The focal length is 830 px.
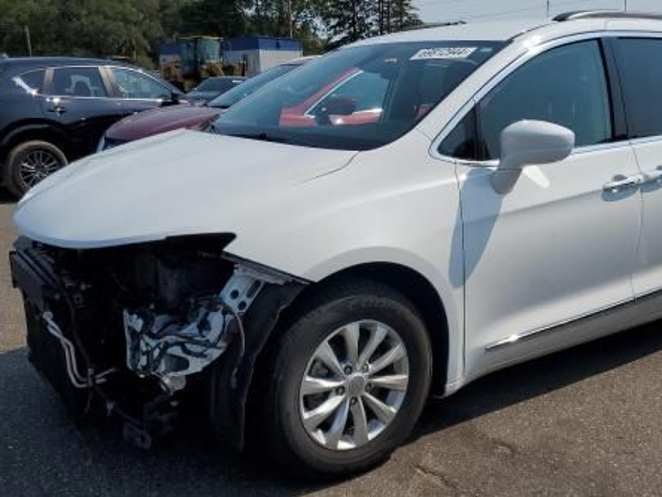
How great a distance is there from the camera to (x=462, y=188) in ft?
11.0

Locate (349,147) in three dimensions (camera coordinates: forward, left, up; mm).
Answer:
(3400, -77, 415)

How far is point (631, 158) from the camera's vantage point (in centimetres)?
390

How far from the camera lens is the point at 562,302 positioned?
12.1 feet

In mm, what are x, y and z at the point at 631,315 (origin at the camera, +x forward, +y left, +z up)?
(4053, -1493, -334)

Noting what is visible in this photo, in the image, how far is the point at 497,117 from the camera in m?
3.55

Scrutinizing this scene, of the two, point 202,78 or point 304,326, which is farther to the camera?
point 202,78

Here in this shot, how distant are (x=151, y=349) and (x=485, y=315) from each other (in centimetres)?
136

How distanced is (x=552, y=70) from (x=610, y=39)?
483 millimetres

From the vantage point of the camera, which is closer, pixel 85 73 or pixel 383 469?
pixel 383 469

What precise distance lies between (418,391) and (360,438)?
1.00 ft

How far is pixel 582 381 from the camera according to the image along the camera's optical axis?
165 inches

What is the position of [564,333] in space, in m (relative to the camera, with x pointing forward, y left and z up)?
(3.76, -1.07, -0.39)

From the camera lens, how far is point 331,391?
3155 mm

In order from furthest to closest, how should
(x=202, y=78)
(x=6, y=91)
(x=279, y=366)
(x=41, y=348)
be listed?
(x=202, y=78) > (x=6, y=91) > (x=41, y=348) > (x=279, y=366)

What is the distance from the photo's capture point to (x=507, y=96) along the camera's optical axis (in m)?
3.60

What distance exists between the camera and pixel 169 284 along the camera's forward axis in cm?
310

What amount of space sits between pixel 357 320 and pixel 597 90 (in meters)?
1.76

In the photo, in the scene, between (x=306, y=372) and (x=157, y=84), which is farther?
(x=157, y=84)

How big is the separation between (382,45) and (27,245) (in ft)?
6.46

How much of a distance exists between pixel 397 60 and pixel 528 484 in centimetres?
205

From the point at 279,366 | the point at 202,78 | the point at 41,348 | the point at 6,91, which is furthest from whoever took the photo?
the point at 202,78

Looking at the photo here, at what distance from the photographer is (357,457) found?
3234 millimetres
